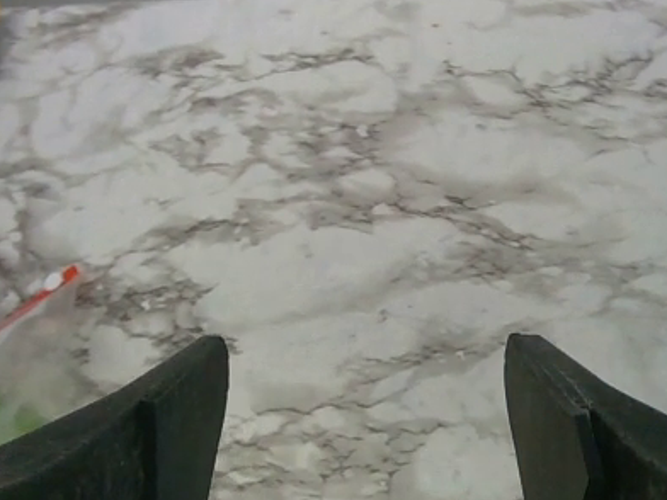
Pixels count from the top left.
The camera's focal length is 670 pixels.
Point (334, 293) lies at roughly 45.2cm from the camera.
Point (618, 41) lies at roughly 46.0cm from the camera.
Point (383, 402) lies at roughly 40.5cm from the camera.
Point (586, 26) lies at roughly 47.6cm from the camera.
Point (235, 14) lies at roughly 62.1cm from the camera.
Point (16, 364) lies at roughly 47.7cm from the camera.
Relative to the camera, point (68, 155) sits at a depth of 61.1cm.
Taking depth into account, point (235, 14) and point (334, 293) are 30.8cm apart.
